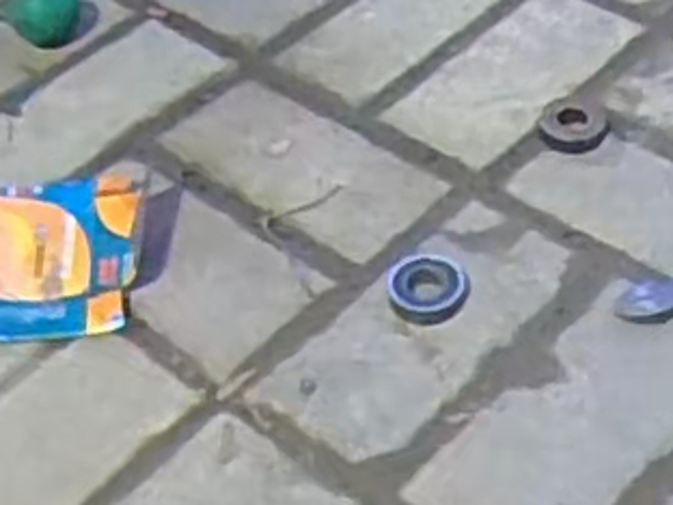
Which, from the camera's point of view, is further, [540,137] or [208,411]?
[540,137]

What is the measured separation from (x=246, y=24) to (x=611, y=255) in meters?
0.328

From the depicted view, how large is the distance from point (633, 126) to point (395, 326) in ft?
0.716

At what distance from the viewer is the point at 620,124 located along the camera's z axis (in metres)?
0.790

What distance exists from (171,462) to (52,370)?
0.098 m

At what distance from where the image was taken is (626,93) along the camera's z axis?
80.5 centimetres

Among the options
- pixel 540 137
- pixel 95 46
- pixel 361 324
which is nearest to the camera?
pixel 361 324

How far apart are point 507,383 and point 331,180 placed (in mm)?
189

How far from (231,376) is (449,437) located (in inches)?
4.84

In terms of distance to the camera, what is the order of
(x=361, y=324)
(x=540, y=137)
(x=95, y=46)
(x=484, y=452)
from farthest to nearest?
(x=95, y=46), (x=540, y=137), (x=361, y=324), (x=484, y=452)

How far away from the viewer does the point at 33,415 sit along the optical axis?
2.213 feet

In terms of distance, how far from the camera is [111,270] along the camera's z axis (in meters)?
0.730

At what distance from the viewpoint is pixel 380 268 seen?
72.4 centimetres

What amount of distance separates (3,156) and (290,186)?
7.48 inches

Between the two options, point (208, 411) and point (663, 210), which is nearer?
point (208, 411)

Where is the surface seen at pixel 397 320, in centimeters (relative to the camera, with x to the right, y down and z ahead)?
(3.4, 3.7, 69.2)

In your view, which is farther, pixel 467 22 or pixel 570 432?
pixel 467 22

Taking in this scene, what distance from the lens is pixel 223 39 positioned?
0.891 m

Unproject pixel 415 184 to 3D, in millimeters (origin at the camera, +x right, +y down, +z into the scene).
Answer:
(47, -41, 763)

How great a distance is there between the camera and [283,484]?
0.625 metres

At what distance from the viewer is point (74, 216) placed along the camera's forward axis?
2.483ft

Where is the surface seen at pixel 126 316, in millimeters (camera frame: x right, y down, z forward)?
(-115, 35, 709)

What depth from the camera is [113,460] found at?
0.651m
